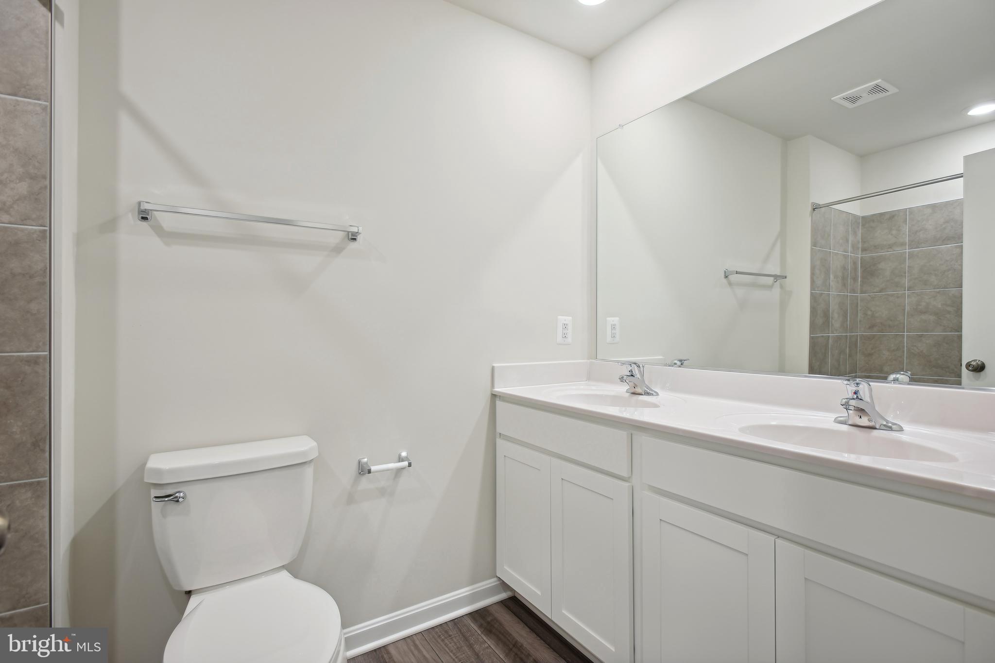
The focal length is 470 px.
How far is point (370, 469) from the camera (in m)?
1.659
